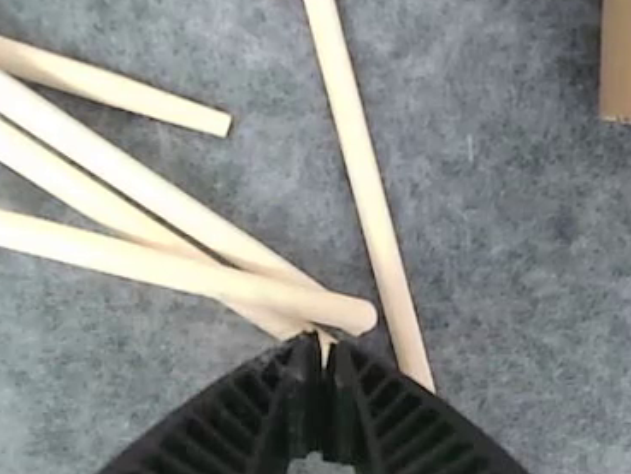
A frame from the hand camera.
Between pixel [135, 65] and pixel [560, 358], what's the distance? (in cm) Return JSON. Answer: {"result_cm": 10.2}
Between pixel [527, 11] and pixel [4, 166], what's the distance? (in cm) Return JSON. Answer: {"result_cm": 10.4}
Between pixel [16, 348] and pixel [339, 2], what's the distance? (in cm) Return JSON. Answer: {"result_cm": 8.8}
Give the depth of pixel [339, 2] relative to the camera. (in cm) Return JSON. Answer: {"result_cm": 15.0}
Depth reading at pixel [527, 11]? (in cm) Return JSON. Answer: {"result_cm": 15.5}
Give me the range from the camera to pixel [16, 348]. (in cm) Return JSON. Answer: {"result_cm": 14.4}
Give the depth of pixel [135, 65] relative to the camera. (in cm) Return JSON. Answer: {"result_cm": 14.5}
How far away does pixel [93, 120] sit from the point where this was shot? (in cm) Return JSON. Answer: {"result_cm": 14.3}
